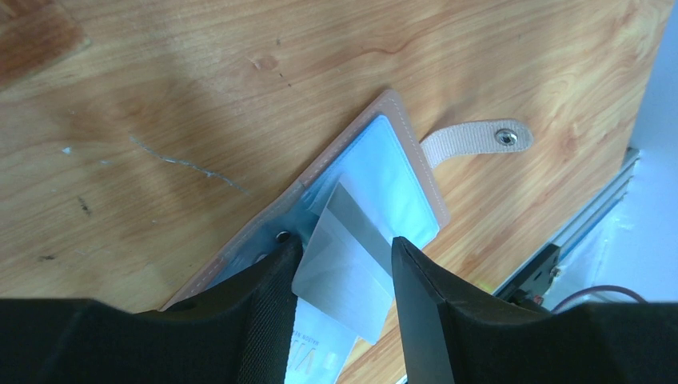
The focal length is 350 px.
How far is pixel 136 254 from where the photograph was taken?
11.7cm

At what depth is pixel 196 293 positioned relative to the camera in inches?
5.37

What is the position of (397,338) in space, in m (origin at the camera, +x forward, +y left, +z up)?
(0.252, -0.038, -0.105)

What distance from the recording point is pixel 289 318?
13.0 cm

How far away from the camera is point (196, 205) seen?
12.3cm

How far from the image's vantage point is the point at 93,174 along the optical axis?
0.329ft

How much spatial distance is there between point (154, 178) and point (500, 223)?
0.831 ft

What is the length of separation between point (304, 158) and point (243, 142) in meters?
0.03

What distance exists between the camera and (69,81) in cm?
8.9

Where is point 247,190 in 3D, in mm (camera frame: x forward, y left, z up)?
(133, 38, 2)

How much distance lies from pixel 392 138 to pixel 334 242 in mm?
56

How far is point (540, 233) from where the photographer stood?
1.131 ft

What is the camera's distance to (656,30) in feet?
1.05

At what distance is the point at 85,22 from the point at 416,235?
17.4 centimetres

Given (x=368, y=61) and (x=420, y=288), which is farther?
(x=368, y=61)

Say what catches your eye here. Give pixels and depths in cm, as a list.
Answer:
- table [200, 96]: 11.0 cm
- card holder [395, 164]: 17.2 cm
- strap [480, 138]: 17.8 cm

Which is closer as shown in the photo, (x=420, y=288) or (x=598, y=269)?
(x=420, y=288)

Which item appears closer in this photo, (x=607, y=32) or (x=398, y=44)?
(x=398, y=44)
